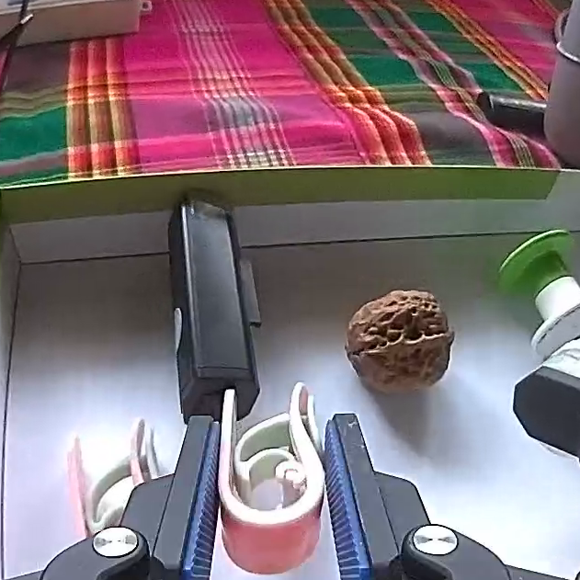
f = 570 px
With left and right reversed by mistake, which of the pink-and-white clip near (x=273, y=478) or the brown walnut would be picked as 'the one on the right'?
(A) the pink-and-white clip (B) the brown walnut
A
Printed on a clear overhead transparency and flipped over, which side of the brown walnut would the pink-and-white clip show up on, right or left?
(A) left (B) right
B
